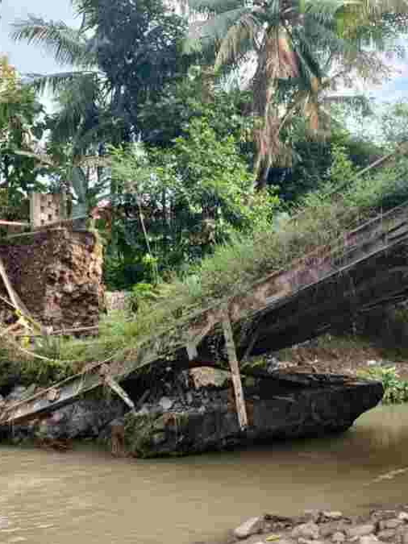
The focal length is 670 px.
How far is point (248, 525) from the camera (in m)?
5.871
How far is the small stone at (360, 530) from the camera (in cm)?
544.9
